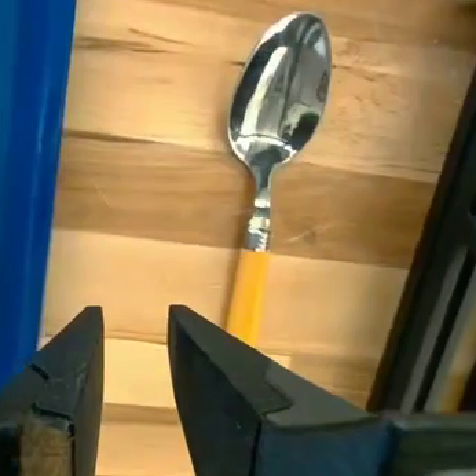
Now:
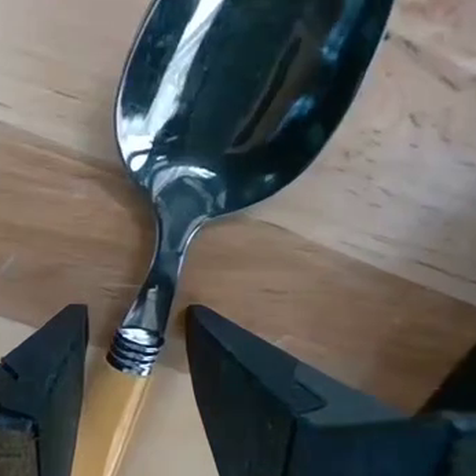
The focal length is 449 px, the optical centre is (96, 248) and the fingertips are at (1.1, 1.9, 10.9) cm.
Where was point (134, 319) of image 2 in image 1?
[252, 225]
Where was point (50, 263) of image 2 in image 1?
[204, 208]
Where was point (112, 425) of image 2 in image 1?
[254, 282]
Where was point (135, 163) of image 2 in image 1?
[239, 147]
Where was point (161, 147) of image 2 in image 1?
[249, 137]
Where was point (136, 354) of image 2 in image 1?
[259, 240]
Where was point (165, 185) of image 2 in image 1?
[254, 154]
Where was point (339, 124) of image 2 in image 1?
[325, 107]
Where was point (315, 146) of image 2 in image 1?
[318, 120]
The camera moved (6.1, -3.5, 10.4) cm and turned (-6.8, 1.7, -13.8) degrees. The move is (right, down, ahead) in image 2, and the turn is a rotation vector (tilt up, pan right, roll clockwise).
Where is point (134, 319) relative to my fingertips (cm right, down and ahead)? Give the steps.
In image 1: (252, 225)
Lens distortion: small
With the camera's turn undone = (252, 225) rotated by (6.8, -1.7, 13.8) degrees = (246, 209)
Shift in x = 246 - 134 = 112 px
Pixels from centre = 246 - 96 = 150 px
Depth = (focal length * move right - pixels from centre * move ahead) / shift = (449 * 6.1 - 150 * 10.4) / 112 = (2738.9 - 1560) / 112 = 1178.9 / 112 = 10.5 cm
Right of the camera = (x - centre x) * depth / focal length = (134 - 96) * 10.5 / 449 = 0.9 cm
Down from the camera = (y - centre y) * depth / focal length = (319 - 248) * 10.5 / 449 = 1.7 cm
From the fingertips = (right, down, depth) - fingertips = (0.9, 1.7, 10.5) - (1.1, 1.9, 10.9) = (-0.2, -0.2, -0.4) cm
Between the fingers? yes
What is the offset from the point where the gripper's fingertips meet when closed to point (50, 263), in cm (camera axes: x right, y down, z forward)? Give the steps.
In image 1: (204, 208)
Lens distortion: small
With the camera's turn undone = (204, 208) rotated by (6.8, -1.7, 13.8) degrees = (204, 180)
Shift in x = 204 - 50 = 154 px
Pixels from centre = 204 - 96 = 108 px
Depth = (focal length * move right - pixels from centre * move ahead) / shift = (449 * 6.1 - 108 * 10.4) / 154 = (2738.9 - 1123.2) / 154 = 1615.7 / 154 = 10.5 cm
Right of the camera = (x - centre x) * depth / focal length = (50 - 96) * 10.5 / 449 = -1.1 cm
Down from the camera = (y - centre y) * depth / focal length = (263 - 248) * 10.5 / 449 = 0.4 cm
From the fingertips = (right, down, depth) - fingertips = (-1.1, 0.4, 10.5) - (1.1, 1.9, 10.9) = (-2.2, -1.5, -0.4) cm
Between the fingers? maybe
